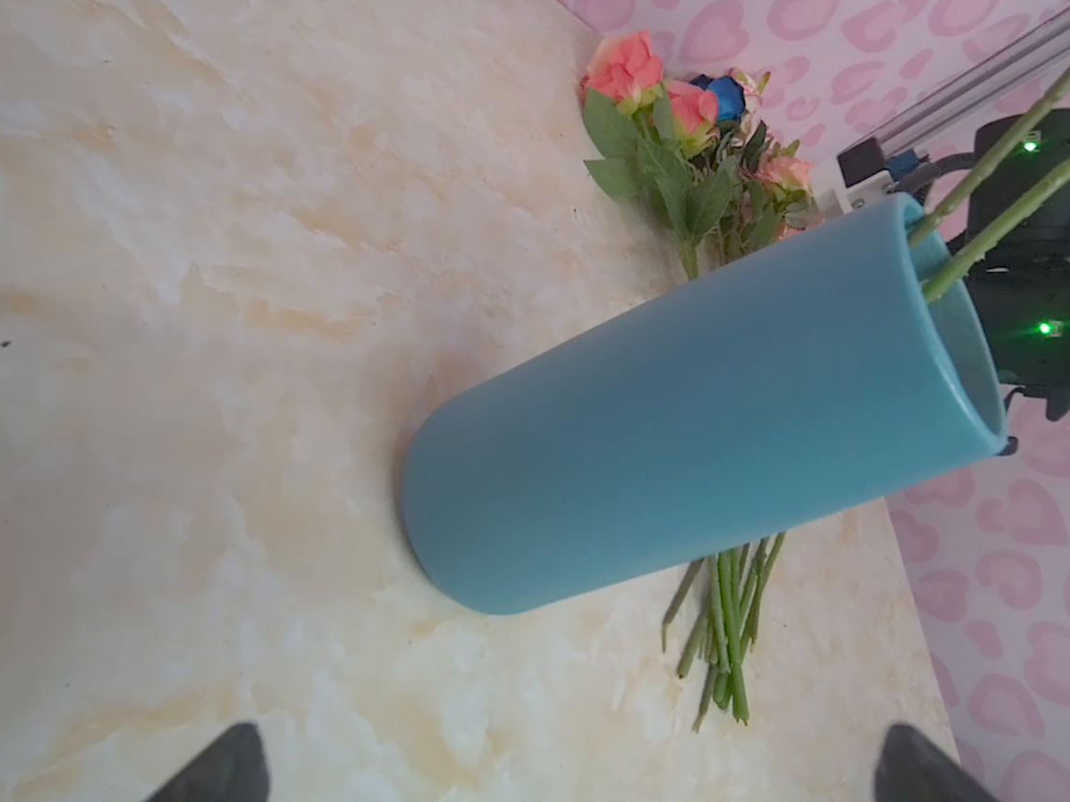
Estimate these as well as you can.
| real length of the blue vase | 222 mm. |
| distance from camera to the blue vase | 173 mm. |
